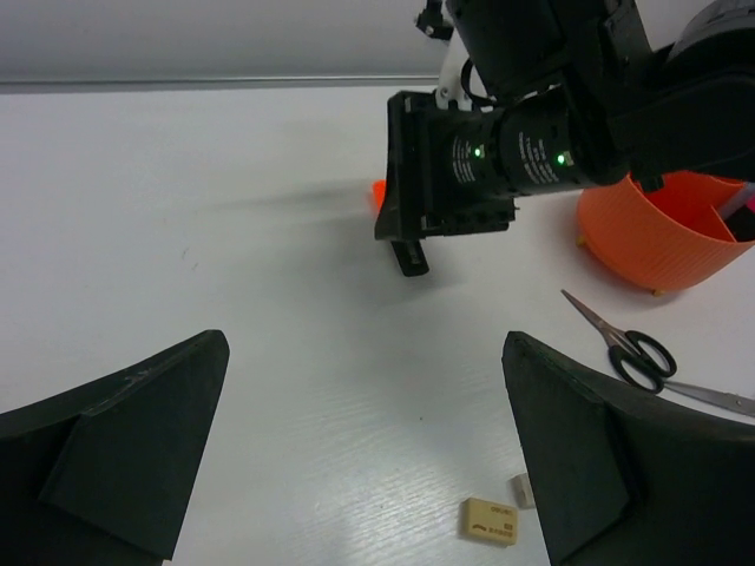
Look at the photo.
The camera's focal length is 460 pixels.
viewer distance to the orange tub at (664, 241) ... 38.3 centimeters
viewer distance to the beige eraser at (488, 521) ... 29.0 centimeters
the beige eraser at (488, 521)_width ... 2.2 centimeters
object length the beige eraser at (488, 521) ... 3.5 centimeters
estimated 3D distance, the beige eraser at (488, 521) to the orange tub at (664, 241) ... 26.9 centimeters
